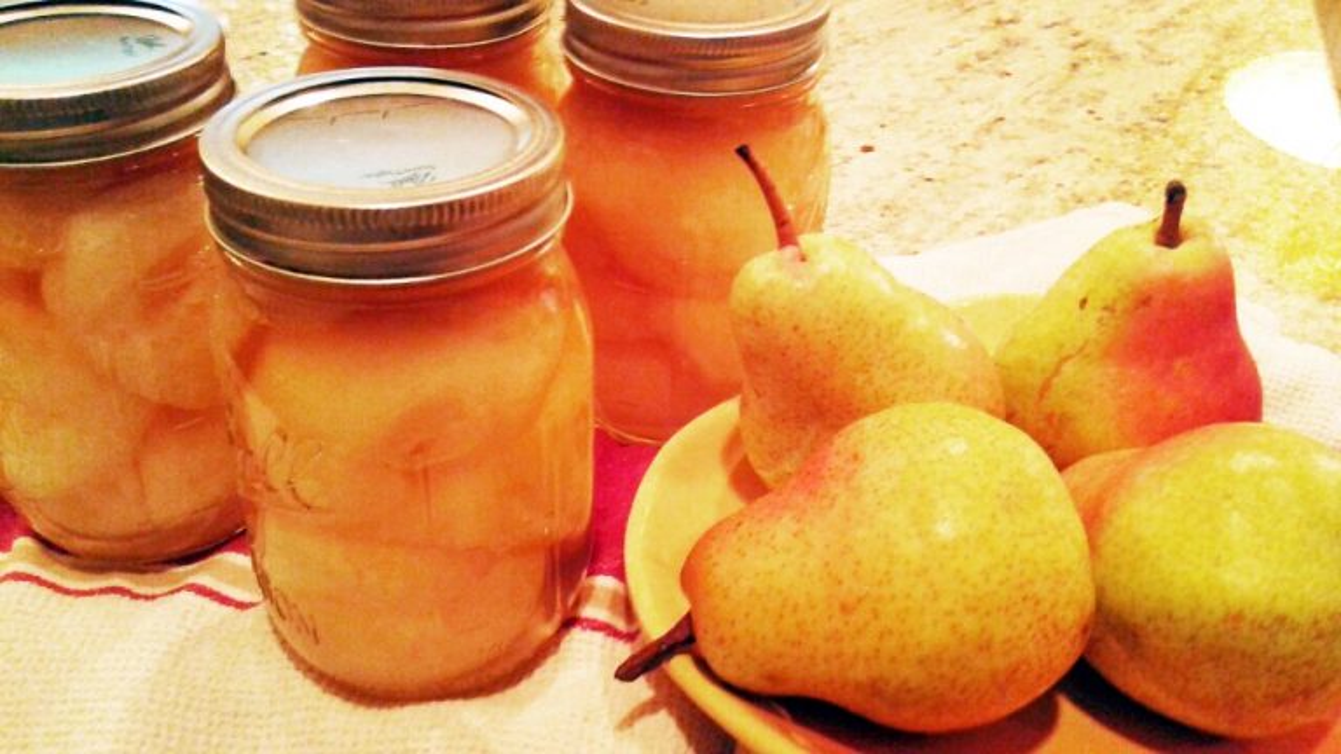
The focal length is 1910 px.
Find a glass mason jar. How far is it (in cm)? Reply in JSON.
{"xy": [405, 372], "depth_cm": 38.7}
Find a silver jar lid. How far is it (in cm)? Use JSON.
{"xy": [383, 177], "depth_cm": 38.6}
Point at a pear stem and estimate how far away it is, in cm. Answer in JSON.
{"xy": [774, 203], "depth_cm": 44.4}
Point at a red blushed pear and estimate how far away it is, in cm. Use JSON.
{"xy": [896, 575], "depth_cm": 37.8}
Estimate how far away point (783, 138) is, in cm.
47.9
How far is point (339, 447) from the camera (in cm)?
39.2
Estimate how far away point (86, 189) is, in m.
0.415
